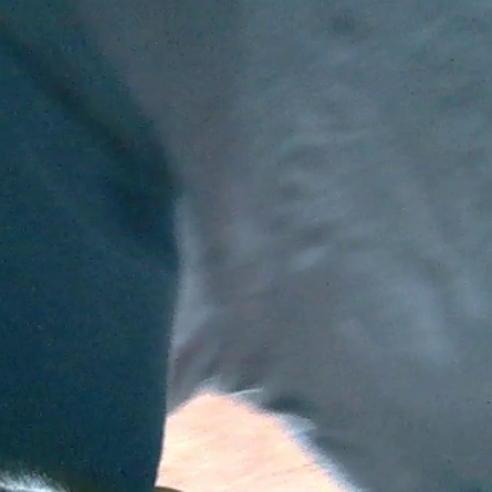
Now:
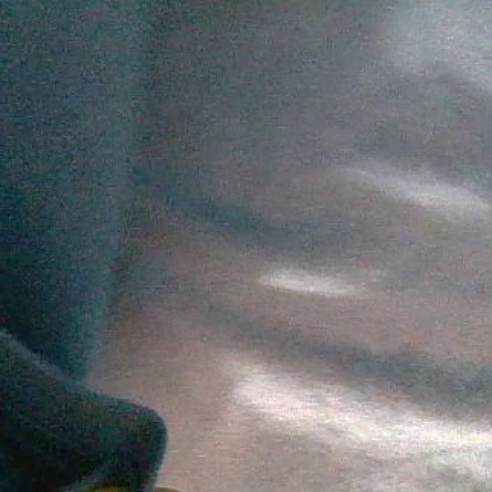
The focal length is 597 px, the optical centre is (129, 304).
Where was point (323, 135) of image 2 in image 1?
out of view
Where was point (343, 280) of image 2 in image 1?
out of view
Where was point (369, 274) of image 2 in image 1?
out of view
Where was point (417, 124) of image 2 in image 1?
out of view
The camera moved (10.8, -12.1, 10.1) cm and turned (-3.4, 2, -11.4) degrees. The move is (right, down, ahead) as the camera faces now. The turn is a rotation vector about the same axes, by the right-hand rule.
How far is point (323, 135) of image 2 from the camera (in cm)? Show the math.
Same point in image 1: out of view, so can't triangulate
Estimated depth ≈ 12.3 cm
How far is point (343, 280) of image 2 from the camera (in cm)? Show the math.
Same point in image 1: out of view, so can't triangulate
Estimated depth ≈ 14.3 cm
